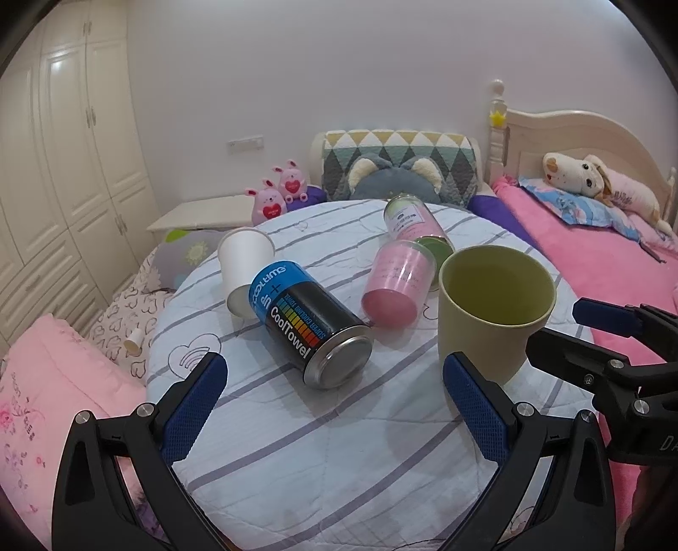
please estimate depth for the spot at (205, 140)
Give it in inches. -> Approximately 50.0 in.
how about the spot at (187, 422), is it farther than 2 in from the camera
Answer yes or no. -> Yes.
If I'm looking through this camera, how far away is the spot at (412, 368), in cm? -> Approximately 20.5 cm.
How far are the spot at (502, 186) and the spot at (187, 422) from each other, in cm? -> Approximately 129.7 cm.
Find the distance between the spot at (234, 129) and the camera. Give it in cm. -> Approximately 120.3 cm.
